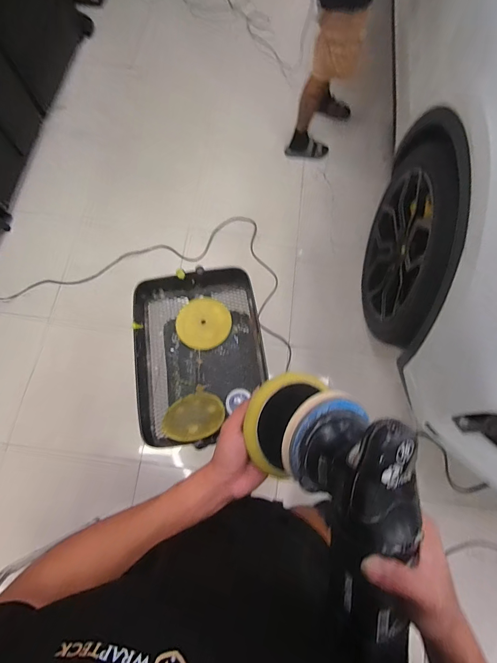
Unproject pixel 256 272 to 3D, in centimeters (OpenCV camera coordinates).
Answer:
(4.5, -31.9, 176.6)

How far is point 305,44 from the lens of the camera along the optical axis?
172.4cm

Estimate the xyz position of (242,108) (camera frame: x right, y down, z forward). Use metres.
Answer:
(-0.041, -1.492, 2.196)

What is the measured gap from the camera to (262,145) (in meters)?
2.04

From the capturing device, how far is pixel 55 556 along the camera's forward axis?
37.7 cm

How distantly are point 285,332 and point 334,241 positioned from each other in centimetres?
59.4

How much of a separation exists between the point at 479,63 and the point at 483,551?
183.2 cm

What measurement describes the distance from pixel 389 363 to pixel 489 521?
2.420 feet

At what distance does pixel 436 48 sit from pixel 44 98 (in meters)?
2.14

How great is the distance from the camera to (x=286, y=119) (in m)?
2.05

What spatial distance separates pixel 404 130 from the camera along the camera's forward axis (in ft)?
4.77

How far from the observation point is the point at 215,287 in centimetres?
95.1

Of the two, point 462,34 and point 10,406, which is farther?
point 10,406

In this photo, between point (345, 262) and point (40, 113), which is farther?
point (40, 113)

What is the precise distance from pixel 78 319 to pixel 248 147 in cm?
143.2

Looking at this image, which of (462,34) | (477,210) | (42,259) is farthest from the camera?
(42,259)

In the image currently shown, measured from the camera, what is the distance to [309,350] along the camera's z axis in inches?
66.23

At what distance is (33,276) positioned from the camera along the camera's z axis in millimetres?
1789

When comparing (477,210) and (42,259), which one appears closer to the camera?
(477,210)

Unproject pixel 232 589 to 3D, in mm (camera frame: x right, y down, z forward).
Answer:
(-24, 387, 492)

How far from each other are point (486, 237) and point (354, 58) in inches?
46.68

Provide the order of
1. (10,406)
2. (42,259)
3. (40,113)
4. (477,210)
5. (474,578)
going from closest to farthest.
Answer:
(477,210)
(474,578)
(10,406)
(42,259)
(40,113)

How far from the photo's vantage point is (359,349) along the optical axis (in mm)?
1592
